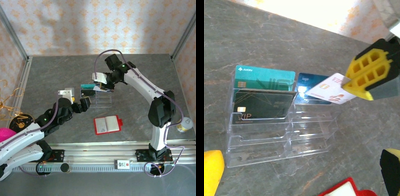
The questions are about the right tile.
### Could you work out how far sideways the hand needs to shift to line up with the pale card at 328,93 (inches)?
1.5 in to the right

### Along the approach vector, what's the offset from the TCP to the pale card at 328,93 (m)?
0.137 m

